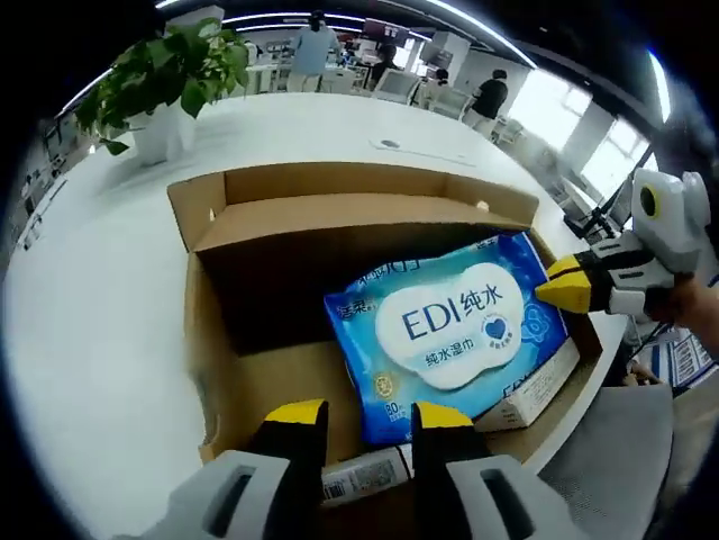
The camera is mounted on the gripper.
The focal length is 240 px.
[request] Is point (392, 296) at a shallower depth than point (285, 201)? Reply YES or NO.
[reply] YES.
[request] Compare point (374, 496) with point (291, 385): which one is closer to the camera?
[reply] Point (374, 496) is the nearer one.
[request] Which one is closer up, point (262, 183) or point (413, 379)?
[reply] It looks like point (413, 379) is nearer.
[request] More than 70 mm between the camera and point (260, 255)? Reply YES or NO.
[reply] YES.
